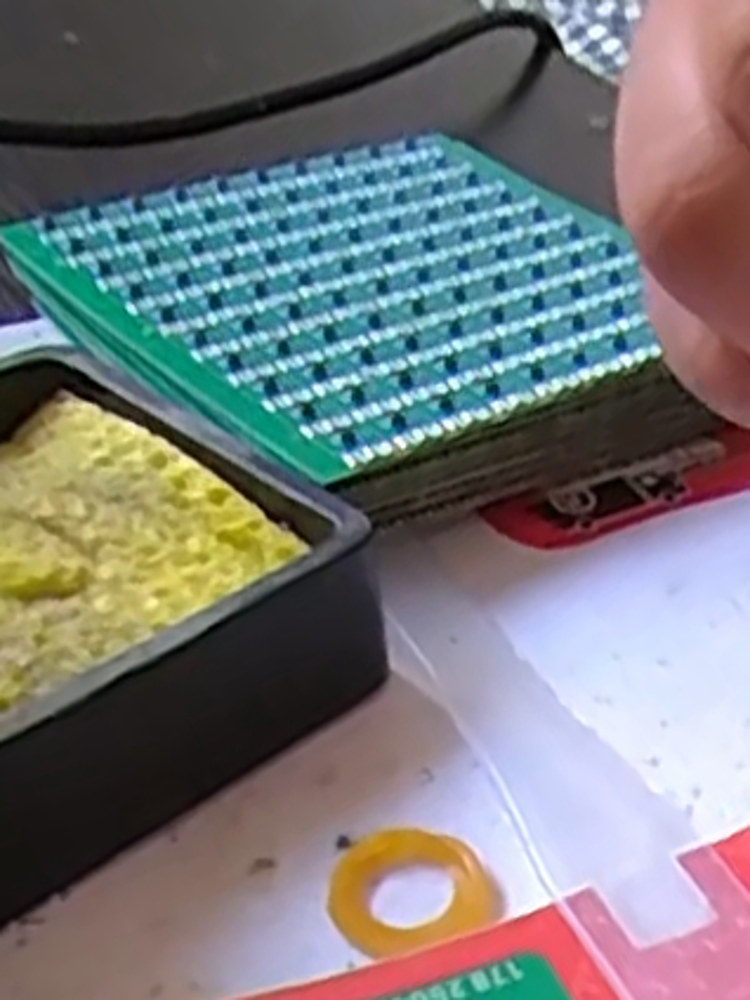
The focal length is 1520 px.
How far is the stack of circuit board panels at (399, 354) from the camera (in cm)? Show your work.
Edges: (0, 231), (715, 420)
Real size: about 12.6 cm
Size in the image = sqrt((715 - 0)^2 + (420 - 231)^2) = 740 px
Distance from the camera = focal length * real size / size in the image = 1520 * 12.6 / 740 = 25.9 cm
